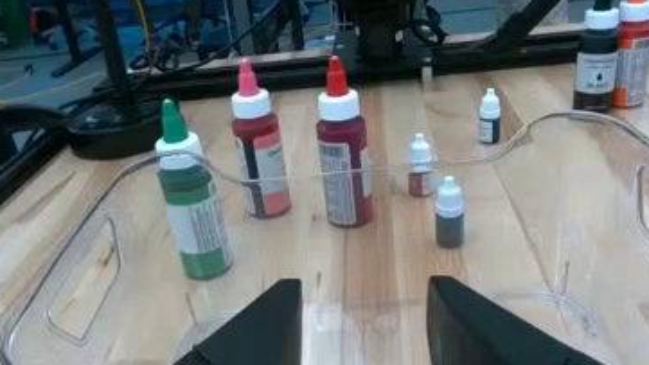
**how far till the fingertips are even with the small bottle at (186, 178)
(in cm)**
About 24.6 centimeters.

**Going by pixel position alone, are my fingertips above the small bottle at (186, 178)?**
No.

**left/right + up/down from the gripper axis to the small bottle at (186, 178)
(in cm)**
9.1 centimeters to the left; 5.2 centimeters down.

